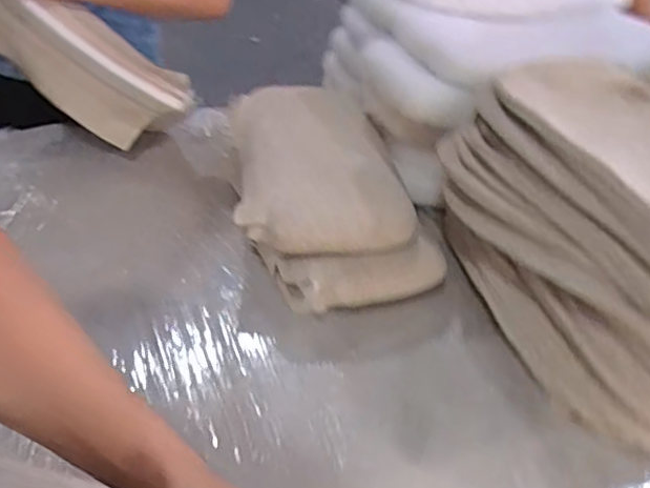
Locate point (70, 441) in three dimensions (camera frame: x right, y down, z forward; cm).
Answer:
(-16.7, 12.9, 40.8)

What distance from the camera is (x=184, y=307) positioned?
2.668 ft

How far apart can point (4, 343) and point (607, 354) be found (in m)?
0.55

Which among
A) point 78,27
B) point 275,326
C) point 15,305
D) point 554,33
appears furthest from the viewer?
point 554,33

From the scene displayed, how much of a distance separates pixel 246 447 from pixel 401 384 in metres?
0.19

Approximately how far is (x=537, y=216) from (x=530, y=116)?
0.383 ft

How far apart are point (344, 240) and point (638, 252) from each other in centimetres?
34.9

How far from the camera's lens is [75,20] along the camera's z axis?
0.96 metres

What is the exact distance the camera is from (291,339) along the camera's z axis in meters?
0.77

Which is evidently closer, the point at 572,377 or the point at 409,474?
the point at 409,474

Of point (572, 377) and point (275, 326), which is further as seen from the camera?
point (275, 326)

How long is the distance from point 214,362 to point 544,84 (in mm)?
550

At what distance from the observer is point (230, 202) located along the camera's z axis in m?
1.00

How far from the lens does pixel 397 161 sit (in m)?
1.03

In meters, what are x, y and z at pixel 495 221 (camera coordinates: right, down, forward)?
(0.206, -0.027, 0.751)

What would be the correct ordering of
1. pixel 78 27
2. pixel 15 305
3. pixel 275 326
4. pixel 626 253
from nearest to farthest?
pixel 15 305
pixel 626 253
pixel 275 326
pixel 78 27

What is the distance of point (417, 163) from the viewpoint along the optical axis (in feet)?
3.30

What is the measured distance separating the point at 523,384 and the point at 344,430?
237 mm

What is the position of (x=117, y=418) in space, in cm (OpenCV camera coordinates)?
(-13.6, 11.4, 40.6)

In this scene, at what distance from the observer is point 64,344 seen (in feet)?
1.35

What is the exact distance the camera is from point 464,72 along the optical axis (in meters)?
0.91

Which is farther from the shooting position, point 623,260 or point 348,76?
point 348,76

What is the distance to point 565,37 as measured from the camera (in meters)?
1.12
